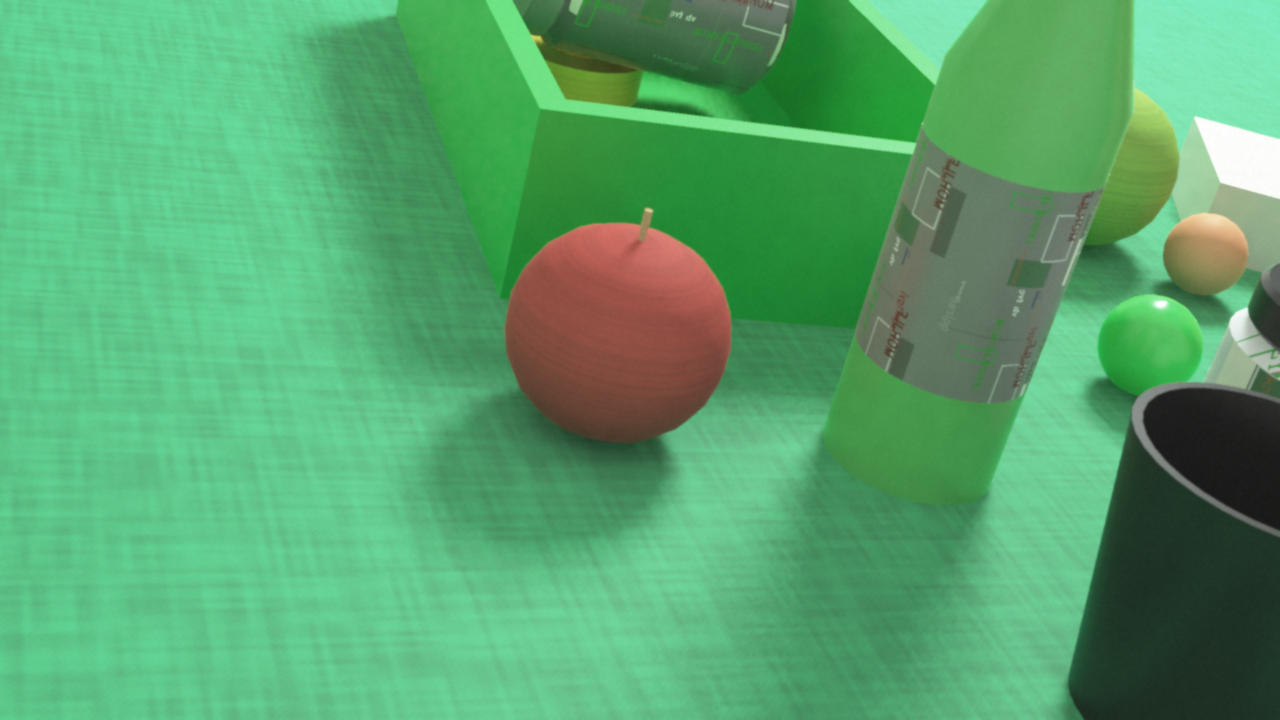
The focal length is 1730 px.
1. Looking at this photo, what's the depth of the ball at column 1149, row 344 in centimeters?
65.6 centimeters
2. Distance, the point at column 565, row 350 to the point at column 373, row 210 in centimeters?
17.8 centimeters
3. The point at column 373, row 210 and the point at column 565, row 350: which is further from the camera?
The point at column 373, row 210
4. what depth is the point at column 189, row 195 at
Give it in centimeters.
64.5 centimeters
